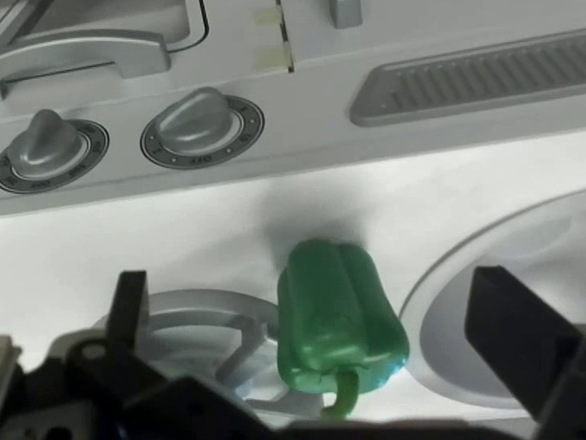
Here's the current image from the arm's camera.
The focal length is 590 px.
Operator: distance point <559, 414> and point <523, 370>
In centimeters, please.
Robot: 5.0 cm
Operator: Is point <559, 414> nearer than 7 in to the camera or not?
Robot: yes
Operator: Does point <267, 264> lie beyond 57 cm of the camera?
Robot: no
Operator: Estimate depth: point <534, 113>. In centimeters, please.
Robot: 25.2 cm
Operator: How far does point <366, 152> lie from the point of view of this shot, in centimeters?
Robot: 24.4 cm
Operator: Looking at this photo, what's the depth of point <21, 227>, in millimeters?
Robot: 242 mm
